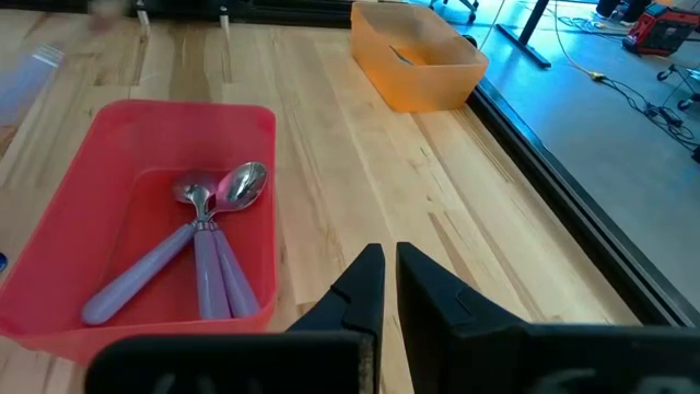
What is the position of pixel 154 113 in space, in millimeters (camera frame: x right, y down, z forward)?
(-161, -68, 282)

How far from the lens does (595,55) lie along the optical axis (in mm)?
3214

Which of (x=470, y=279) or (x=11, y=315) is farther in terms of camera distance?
(x=470, y=279)

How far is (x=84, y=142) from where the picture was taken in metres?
0.233

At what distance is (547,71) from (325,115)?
2.995m

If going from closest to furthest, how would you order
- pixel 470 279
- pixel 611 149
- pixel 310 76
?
1. pixel 470 279
2. pixel 310 76
3. pixel 611 149

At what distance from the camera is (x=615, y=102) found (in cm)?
265.1

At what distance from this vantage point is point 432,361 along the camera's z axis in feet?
0.225

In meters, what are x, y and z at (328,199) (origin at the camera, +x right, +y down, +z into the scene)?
(-0.026, 0.002, 0.328)

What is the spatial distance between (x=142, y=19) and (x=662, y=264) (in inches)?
81.87

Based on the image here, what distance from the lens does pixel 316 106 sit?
42.7 cm

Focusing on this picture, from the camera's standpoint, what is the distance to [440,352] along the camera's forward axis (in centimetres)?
6.4

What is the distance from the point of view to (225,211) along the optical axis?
0.965 feet

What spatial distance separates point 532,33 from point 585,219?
329.5cm

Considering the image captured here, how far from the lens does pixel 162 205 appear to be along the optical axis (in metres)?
0.292

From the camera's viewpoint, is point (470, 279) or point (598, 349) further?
point (470, 279)

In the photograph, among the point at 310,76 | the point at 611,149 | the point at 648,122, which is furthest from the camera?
the point at 648,122

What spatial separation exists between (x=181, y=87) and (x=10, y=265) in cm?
24.3

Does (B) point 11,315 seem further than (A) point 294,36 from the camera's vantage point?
No

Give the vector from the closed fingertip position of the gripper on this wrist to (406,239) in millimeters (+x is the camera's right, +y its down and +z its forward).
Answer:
(33, 18, 203)

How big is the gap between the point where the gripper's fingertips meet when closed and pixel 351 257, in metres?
0.183

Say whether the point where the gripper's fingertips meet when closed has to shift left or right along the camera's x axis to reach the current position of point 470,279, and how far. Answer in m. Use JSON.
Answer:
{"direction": "right", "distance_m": 0.084}

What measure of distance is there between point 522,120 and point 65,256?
2439mm

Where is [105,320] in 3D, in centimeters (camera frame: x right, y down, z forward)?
(-15.5, 7.6, 21.7)

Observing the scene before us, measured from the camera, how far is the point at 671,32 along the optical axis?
3.316m

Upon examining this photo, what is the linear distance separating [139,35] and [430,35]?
40.6cm

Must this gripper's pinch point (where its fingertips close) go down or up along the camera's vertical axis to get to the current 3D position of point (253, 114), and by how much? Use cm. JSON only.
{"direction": "up", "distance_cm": 8.9}
